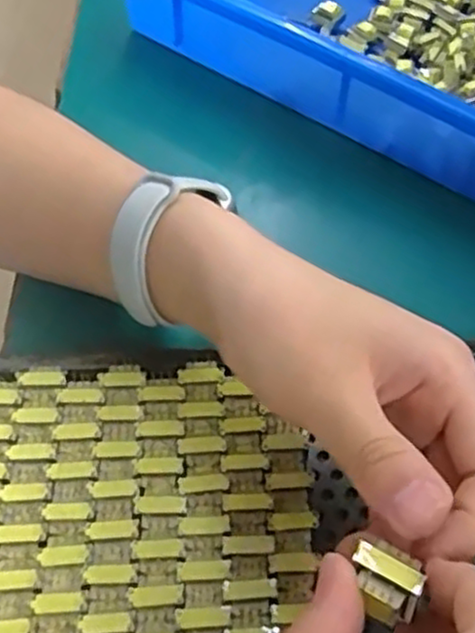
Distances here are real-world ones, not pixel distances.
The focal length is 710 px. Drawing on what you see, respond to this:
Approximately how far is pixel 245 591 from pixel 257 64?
0.305 metres

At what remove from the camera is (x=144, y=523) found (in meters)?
0.283

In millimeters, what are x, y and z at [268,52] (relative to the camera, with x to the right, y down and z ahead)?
(19, -157, 414)

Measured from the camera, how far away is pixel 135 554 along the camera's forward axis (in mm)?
276

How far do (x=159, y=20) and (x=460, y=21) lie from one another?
205mm

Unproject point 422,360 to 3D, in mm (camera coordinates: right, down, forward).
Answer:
(60, 14, 226)

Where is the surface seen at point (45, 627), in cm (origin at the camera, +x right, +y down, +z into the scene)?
(-6.6, 10.9, 26.2)

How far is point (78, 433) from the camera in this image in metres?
0.303

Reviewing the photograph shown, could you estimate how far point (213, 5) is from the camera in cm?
41.7

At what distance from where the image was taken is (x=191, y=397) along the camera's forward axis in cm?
31.4

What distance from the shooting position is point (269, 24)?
0.399 metres

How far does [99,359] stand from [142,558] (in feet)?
0.301

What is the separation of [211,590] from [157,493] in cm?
4.3

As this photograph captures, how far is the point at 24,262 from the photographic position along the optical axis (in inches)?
13.79

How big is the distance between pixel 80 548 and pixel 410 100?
27.0cm

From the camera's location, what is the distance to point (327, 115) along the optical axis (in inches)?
16.89

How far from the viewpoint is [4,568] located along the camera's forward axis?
0.274 m
